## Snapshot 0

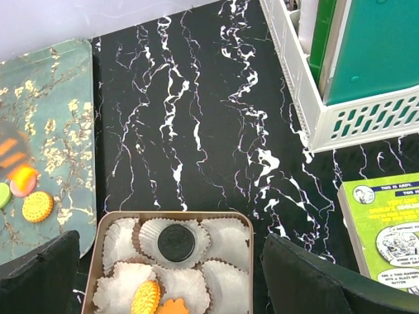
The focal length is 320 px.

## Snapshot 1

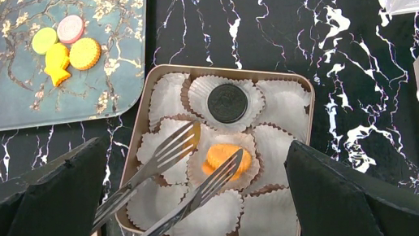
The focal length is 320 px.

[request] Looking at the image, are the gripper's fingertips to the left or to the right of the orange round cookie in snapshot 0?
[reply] right
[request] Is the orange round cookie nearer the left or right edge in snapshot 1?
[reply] left
